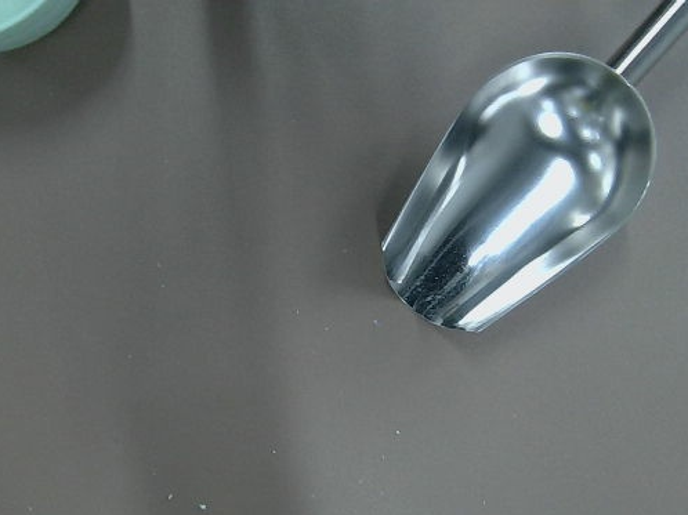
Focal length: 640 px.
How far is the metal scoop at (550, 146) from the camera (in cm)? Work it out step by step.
Actual size ≈ 9.9 cm
Opposite edges: (480, 90), (632, 212)
Size in the image = √((632 - 480)² + (212 - 90)²) = 195 px
Depth = focal length × actual size / size in the image = 640 × 9.9 / 195 = 32.5 cm
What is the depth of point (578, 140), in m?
0.329
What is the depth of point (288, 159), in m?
0.363
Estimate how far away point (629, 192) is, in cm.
32.5
